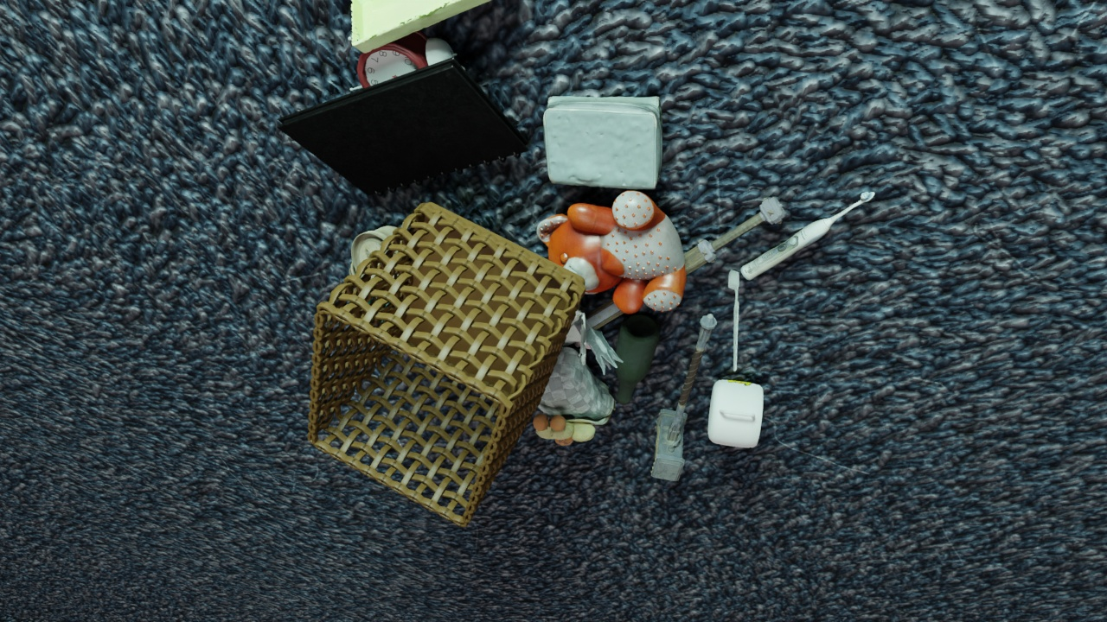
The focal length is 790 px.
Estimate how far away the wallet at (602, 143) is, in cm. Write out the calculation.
Edges: (544, 143), (661, 143)
Physical size across the line of sight: about 13.0 cm
Apparent size = 661 - 544 = 117 px
Depth = focal length * physical size / apparent size = 790 * 13.0 / 117 = 87.8 cm
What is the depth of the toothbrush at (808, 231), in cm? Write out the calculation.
Edges: (742, 276), (874, 193)
Physical size across the line of sight: about 18.6 cm
Apparent size = sqrt((874 - 742)^2 + (276 - 193)^2) = 156 px
Depth = focal length * physical size / apparent size = 790 * 18.6 / 156 = 94.2 cm
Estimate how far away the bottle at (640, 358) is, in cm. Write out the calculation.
Edges: (646, 313), (618, 402)
Physical size across the line of sight: about 13.4 cm
Apparent size = sqrt((646 - 618)^2 + (402 - 313)^2) = 93 px
Depth = focal length * physical size / apparent size = 790 * 13.4 / 93 = 113.8 cm
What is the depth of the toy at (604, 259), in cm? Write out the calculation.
Edges: (538, 237), (680, 238)
Physical size across the line of sight: about 17.2 cm
Apparent size = sqrt((680 - 538)^2 + (238 - 237)^2) = 142 px
Depth = focal length * physical size / apparent size = 790 * 17.2 / 142 = 95.7 cm
